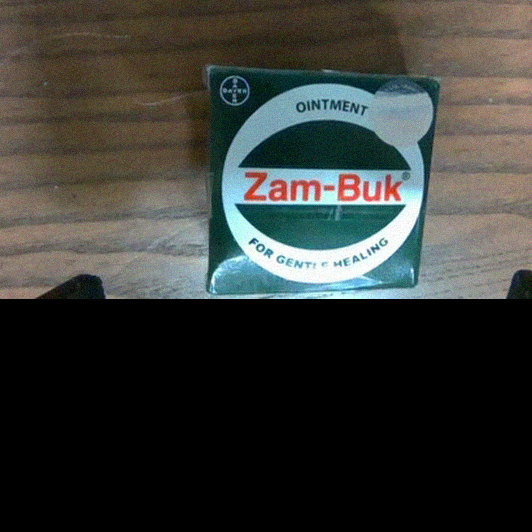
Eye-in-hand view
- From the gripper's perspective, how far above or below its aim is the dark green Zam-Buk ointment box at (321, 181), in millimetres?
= up 14
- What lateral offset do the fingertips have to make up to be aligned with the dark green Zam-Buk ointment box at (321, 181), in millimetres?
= right 7
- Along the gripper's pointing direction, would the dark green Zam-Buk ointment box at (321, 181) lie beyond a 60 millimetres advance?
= no
